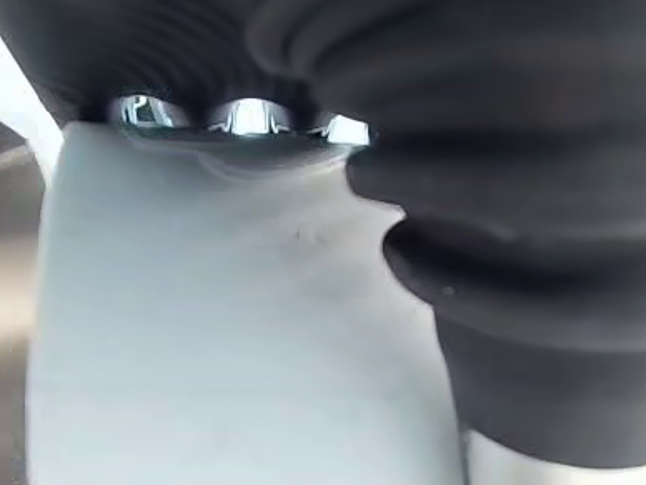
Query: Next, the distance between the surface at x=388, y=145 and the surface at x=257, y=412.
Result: 4.3 cm
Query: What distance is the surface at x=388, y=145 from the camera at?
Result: 6.8 cm
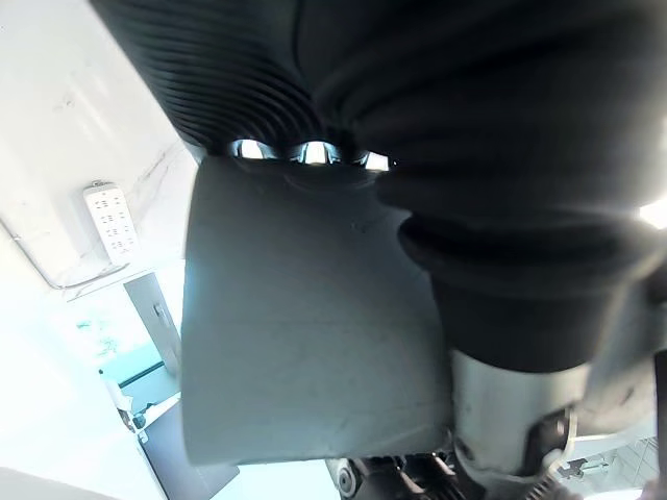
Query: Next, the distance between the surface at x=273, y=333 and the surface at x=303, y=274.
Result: 1.6 cm
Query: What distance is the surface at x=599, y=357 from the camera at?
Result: 7.8 cm
